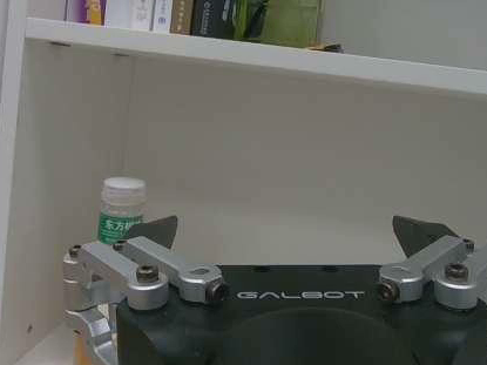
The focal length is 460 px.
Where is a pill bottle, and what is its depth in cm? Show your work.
Location: (121, 209)
Endpoints: (101, 209), (142, 212)
Size in the image = √((142 − 101)² + (212 − 209)²) = 41 px
Actual size ≈ 3.8 cm
Distance = focal length × actual size / size in the image = 460 × 3.8 / 41 = 42.6 cm
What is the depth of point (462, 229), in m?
0.596
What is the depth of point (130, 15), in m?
0.457
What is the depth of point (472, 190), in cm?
59.3
